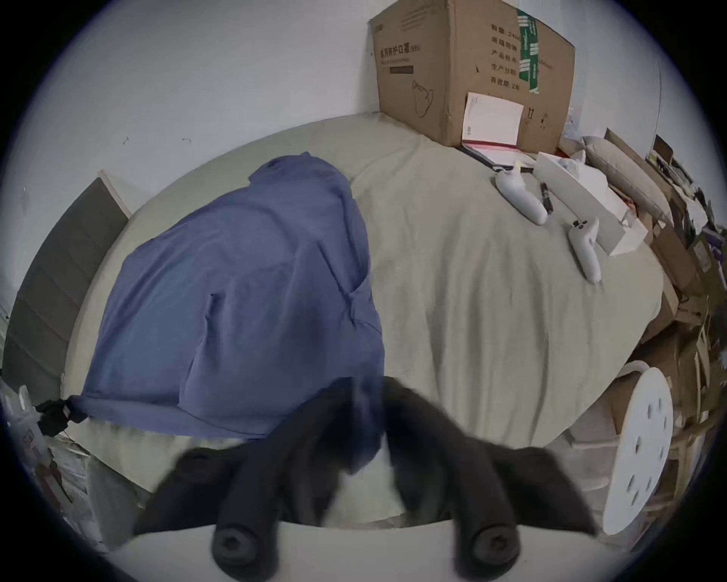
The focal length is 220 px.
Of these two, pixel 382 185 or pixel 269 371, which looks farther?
pixel 382 185

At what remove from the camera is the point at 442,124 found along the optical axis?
432 mm

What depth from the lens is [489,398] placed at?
151 mm

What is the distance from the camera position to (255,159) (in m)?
0.54

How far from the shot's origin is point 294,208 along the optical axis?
268mm

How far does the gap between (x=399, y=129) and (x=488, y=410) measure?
0.73 m

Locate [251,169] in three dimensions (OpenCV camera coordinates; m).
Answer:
(-0.310, -0.336, 0.483)

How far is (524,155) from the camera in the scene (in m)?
0.41

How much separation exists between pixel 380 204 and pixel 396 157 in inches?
7.65

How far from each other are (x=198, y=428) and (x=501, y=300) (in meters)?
0.34

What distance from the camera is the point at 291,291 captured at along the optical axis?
0.673ft

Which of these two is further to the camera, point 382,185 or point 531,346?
point 382,185

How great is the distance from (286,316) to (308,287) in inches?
1.39

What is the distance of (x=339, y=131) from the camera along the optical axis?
1.919ft

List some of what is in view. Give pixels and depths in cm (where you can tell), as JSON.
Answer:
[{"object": "cardboard box", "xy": [441, 59]}, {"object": "green-sheeted bed", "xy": [472, 296], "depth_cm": 20.8}, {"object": "blue shirt", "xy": [235, 298], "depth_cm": 20.6}]

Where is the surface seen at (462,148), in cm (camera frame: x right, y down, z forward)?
(25.8, -37.0, 44.1)

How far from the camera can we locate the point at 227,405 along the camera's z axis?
15.6cm

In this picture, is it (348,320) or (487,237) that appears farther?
(487,237)
